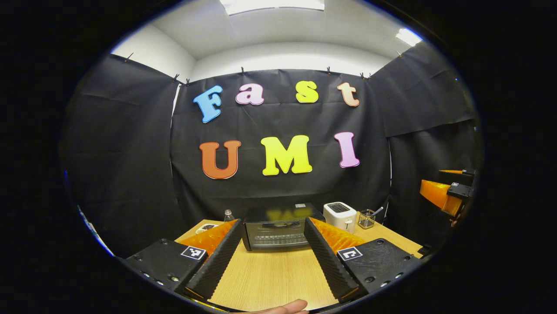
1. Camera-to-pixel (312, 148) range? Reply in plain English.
It's roughly 92.6 centimetres from the lens.
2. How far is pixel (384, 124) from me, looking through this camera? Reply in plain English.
Close to 80.8 centimetres.
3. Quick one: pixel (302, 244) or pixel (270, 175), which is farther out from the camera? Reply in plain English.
The farther one is pixel (270, 175).
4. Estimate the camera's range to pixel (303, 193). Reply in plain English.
Pixel (303, 193) sits about 87.2 centimetres away.
